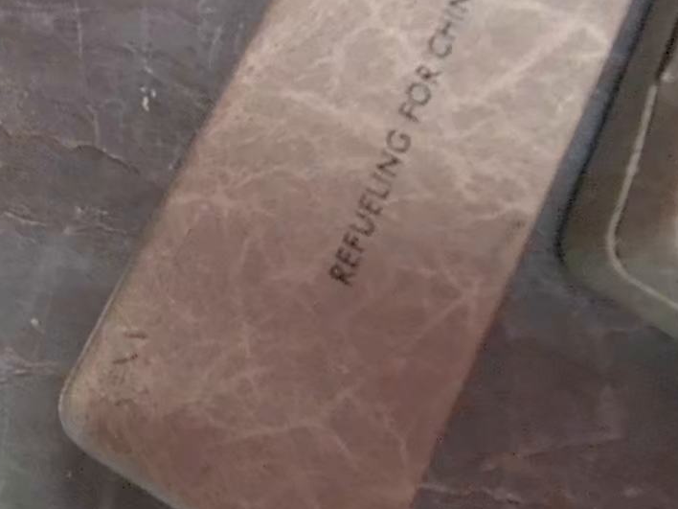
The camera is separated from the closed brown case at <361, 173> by 13.9 cm.
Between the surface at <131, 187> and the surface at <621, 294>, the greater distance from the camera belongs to the surface at <621, 294>.
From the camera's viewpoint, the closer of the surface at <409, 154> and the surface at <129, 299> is the surface at <129, 299>.
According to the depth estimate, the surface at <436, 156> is 14.5 cm from the camera.
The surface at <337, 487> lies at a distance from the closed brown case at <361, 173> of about 5.7 cm.
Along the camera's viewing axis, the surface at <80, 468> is 13.8 cm out.
